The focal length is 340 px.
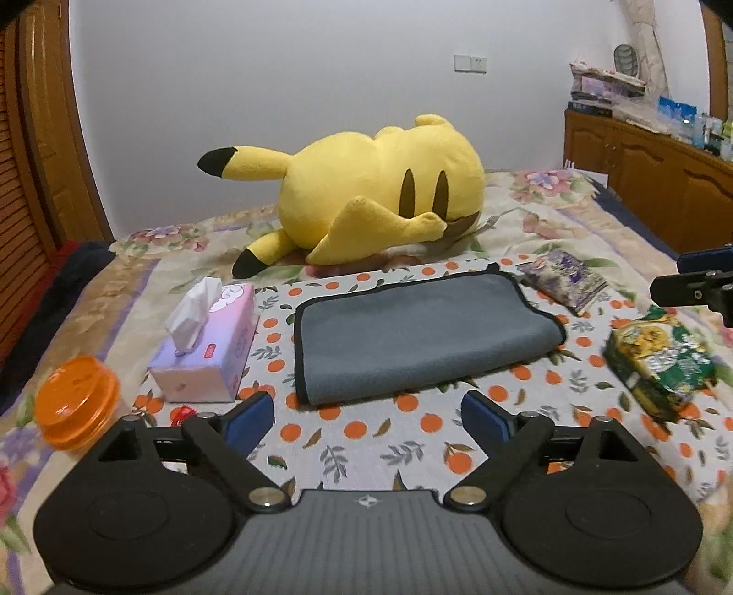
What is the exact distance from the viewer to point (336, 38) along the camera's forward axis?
116.1cm

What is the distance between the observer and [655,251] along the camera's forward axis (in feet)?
1.906

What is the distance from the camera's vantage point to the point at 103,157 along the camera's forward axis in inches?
48.73

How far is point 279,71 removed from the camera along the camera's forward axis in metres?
1.220

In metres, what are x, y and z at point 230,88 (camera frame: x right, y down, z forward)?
(-0.643, -1.058, 1.221)

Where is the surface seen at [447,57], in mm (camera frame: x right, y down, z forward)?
(378, -1252, 1266)

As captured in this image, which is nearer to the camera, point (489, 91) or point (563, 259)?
point (563, 259)

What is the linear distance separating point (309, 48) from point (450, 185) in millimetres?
1238

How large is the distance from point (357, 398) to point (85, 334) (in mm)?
498

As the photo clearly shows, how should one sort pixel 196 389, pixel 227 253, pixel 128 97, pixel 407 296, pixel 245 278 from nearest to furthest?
pixel 196 389
pixel 407 296
pixel 245 278
pixel 227 253
pixel 128 97

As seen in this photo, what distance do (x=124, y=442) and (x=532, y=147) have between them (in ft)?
6.718

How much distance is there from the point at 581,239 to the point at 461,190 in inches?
12.08

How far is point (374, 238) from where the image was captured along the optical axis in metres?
0.528

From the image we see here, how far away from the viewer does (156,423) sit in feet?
1.021

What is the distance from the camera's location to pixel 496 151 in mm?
1589

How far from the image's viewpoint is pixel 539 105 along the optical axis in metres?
1.426

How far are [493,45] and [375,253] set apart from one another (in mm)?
1523

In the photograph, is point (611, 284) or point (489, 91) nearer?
point (611, 284)

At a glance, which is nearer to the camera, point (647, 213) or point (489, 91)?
point (647, 213)

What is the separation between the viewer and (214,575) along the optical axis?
0.119 feet

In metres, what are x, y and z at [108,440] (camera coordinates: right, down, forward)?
(-0.075, 0.036, 0.072)

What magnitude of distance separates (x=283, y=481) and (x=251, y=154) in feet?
1.676

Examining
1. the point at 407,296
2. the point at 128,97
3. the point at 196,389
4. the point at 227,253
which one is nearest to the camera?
the point at 196,389
